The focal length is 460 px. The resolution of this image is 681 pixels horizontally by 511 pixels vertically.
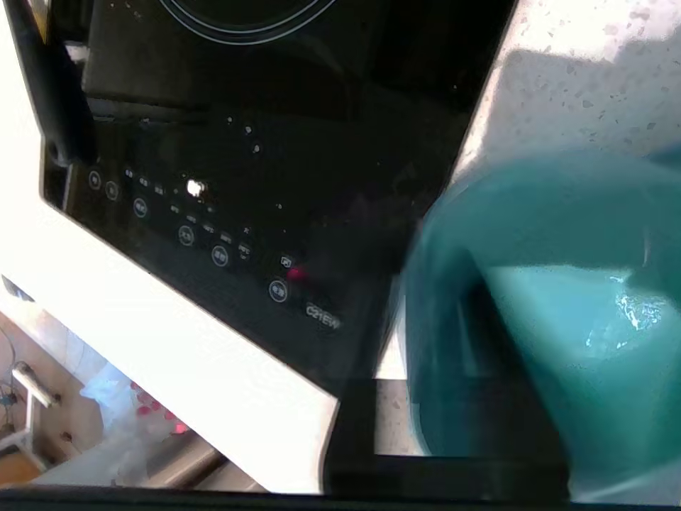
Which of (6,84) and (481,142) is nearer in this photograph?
(481,142)

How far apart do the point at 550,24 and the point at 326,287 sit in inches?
5.94

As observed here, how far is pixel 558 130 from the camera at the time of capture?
167mm

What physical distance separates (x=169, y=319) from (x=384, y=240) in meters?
0.17

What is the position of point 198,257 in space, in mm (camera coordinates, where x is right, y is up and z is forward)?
(-86, -2, 288)

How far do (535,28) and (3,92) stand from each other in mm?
391

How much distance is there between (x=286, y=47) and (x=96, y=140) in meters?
0.17

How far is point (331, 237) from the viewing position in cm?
23.1

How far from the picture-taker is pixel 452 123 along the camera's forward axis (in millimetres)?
188

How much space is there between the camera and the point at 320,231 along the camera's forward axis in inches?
9.22

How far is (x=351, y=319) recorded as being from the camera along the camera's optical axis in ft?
0.77

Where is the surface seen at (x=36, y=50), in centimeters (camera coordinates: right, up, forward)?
(-20.6, 14.0, 33.2)

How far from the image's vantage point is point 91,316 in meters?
0.36

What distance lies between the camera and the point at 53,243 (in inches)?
14.68

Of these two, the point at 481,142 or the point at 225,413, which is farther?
the point at 225,413

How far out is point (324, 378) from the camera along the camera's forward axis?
25.2 centimetres

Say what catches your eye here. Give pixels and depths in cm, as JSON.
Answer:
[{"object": "cooktop", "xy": [222, 178], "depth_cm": 26.6}]
